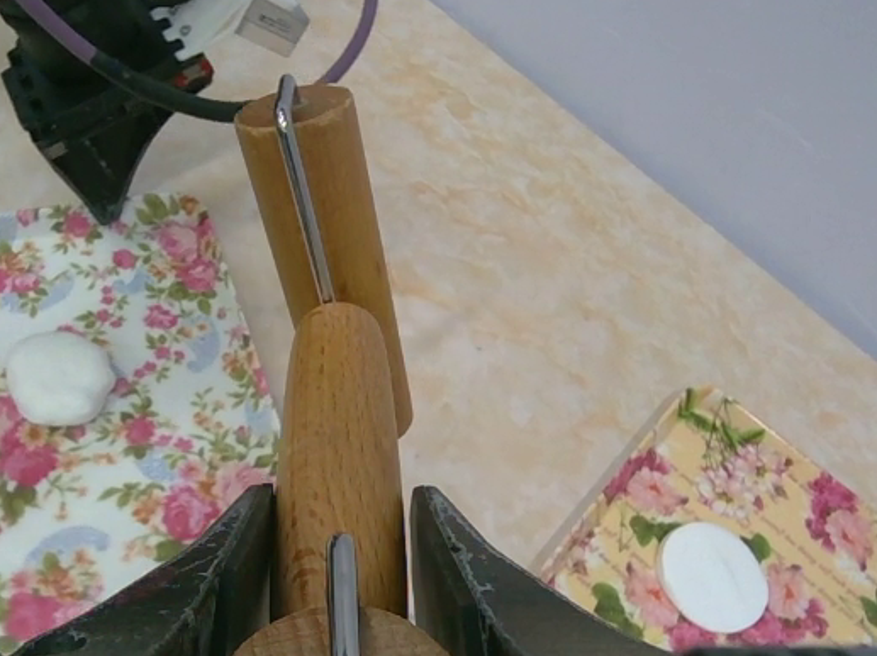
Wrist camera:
Would pulling the wooden roller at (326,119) toward the white dough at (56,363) mean dragging it to the left in the image?
(A) no
(B) yes
B
Is it false that the white dough sits right of the photo's centre?
(A) yes
(B) no
A
If y increases upward from the bottom of the image, is the y of the wooden roller minus the y of the white dough positive or negative?
(A) positive
(B) negative
A
A caption banner slides in from one edge of the photo. From which edge, top or bottom, must it come to cover the wooden roller before the white dough?
(A) bottom
(B) top
B
Suppose a lens blur is added that grows stronger with distance from the camera. Which of the white dough or the wooden roller would be less blurred?
(A) the wooden roller
(B) the white dough
A
If the white dough and the wooden roller were towed in a line straight toward the camera, would the wooden roller be in front?
(A) yes
(B) no
A
